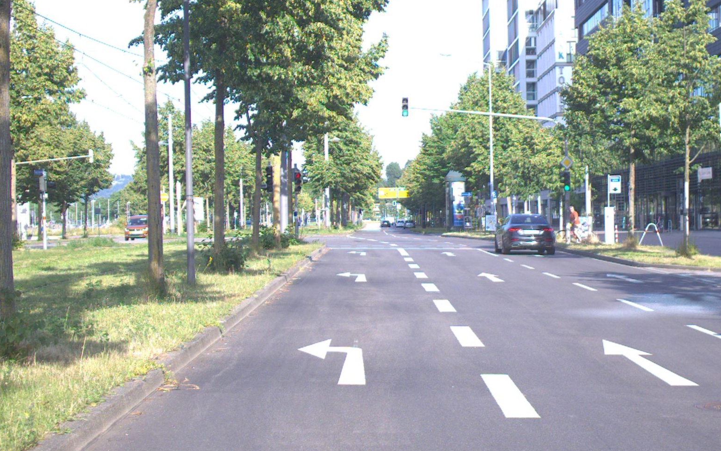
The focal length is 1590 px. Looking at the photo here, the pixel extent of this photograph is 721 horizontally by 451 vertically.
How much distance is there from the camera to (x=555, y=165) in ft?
243

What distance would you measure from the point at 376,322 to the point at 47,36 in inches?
1745

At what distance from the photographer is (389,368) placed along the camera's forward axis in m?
15.5

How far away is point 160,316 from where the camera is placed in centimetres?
1984

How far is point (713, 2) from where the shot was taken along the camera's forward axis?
143 feet

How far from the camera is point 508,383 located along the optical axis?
1406 centimetres

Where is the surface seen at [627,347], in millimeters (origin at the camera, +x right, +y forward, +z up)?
(2979, 17745, -1347)

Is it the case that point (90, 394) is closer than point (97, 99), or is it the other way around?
point (90, 394)

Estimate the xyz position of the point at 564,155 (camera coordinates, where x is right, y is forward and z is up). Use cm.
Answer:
(927, 7227, 315)

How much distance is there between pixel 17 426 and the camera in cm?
991

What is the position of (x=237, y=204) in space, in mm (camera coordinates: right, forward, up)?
(-2608, 33954, 446)

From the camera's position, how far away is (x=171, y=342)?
1589cm

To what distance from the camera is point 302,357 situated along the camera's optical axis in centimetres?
1647

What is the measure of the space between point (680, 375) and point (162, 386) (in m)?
4.91

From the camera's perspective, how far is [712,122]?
44.9 metres

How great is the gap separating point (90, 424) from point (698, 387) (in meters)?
5.81

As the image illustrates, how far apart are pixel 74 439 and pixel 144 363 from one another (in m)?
3.97

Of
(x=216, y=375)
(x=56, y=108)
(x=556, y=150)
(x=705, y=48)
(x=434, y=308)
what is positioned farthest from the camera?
(x=556, y=150)

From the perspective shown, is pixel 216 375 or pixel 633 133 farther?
pixel 633 133

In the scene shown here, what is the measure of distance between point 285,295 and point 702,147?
1994 centimetres

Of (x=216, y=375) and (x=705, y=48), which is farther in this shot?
(x=705, y=48)

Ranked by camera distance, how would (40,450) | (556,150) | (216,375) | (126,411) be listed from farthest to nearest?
(556,150), (216,375), (126,411), (40,450)

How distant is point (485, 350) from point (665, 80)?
28.4 m
